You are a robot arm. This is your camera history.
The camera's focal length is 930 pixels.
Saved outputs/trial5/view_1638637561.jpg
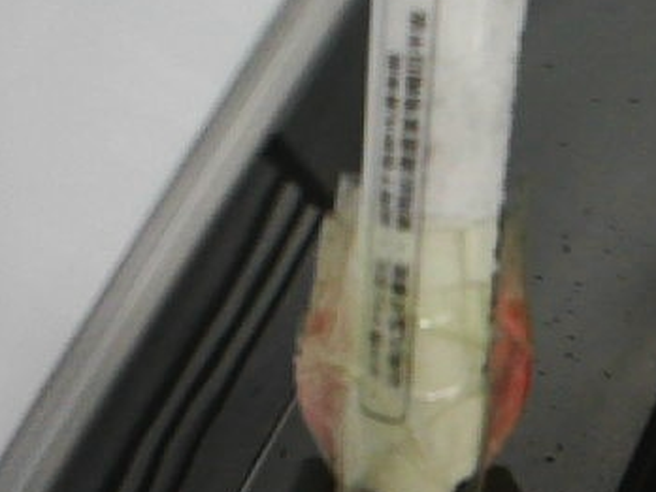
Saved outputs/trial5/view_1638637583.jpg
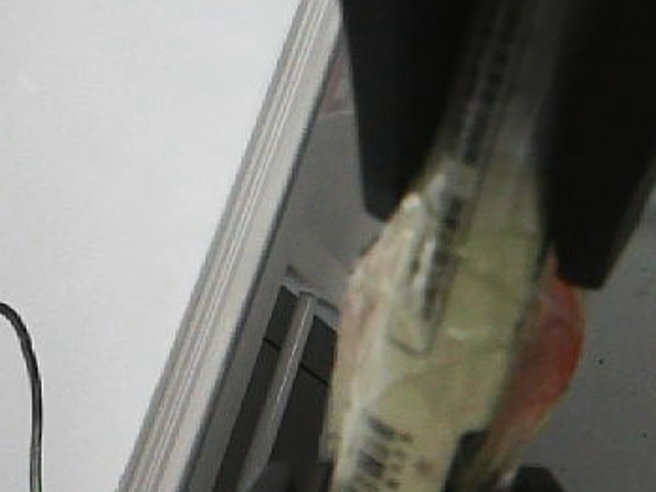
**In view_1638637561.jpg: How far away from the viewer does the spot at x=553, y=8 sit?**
Maybe 113.0 centimeters.

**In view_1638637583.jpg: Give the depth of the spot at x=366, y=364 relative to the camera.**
Looks like 9.7 centimeters.

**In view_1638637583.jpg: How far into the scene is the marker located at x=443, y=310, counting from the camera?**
That's 9.0 centimeters.

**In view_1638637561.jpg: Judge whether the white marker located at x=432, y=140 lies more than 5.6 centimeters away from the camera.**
Yes

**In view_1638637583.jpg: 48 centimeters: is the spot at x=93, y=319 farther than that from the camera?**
No

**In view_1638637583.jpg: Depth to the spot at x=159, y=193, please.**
Around 31.2 centimeters.

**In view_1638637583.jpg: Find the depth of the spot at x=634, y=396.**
Approximately 106.4 centimeters.

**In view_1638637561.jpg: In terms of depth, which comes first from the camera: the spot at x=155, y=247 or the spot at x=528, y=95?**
The spot at x=155, y=247 is closer.

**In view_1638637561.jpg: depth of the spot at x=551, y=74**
I'd estimate 111.5 centimeters.

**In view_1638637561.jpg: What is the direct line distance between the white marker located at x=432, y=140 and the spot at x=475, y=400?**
Around 2.7 centimeters, point to point.

